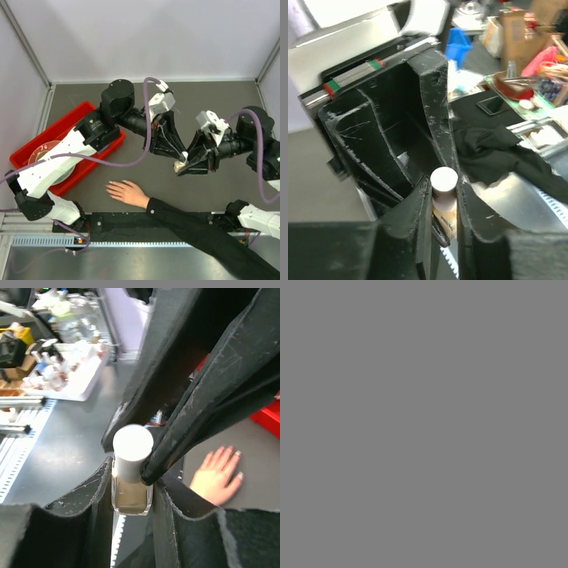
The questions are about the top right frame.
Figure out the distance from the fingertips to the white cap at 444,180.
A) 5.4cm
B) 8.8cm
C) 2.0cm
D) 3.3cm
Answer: C
